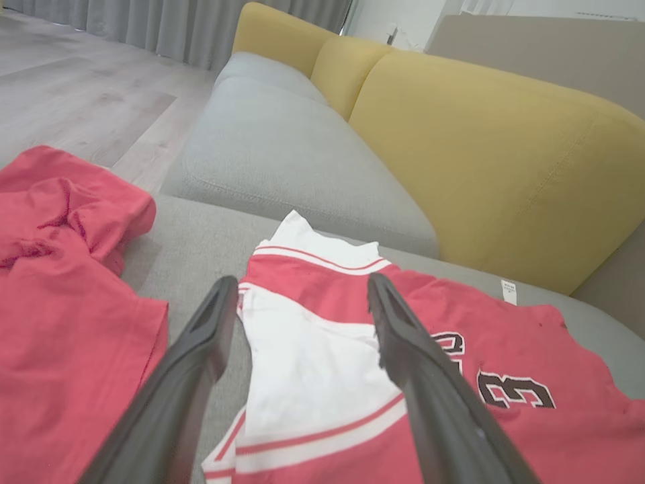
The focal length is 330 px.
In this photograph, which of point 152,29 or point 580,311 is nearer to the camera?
point 580,311

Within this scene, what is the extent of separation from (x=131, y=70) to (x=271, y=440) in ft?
9.20

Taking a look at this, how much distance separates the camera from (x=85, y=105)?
146.5 cm

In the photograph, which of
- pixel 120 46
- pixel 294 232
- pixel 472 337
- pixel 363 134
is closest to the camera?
pixel 472 337

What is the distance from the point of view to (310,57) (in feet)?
8.23

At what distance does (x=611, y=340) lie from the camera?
0.48 meters

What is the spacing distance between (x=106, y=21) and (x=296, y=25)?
1.85m

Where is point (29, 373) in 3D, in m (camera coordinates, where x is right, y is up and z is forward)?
(-0.152, -0.068, 0.152)

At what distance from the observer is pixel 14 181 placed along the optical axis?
26.3 centimetres

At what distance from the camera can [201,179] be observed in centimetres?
54.0

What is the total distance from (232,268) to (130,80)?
232.6 cm

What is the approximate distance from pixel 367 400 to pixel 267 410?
69 mm

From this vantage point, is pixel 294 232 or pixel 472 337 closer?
pixel 472 337

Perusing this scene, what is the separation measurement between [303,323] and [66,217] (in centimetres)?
19.5

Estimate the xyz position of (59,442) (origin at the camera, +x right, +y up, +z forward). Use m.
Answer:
(-0.127, -0.097, 0.142)

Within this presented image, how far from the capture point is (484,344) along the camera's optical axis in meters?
0.33

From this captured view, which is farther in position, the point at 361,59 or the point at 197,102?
the point at 197,102

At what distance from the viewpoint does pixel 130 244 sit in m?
0.28

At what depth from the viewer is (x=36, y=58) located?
177.2 cm

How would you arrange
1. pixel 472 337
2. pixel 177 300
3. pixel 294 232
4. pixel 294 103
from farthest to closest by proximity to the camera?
pixel 294 103 > pixel 294 232 > pixel 472 337 > pixel 177 300

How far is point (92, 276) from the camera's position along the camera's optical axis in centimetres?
19.5

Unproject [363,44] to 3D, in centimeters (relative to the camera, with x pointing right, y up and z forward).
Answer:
(21.1, 102.2, 174.1)

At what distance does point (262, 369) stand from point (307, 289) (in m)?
0.10
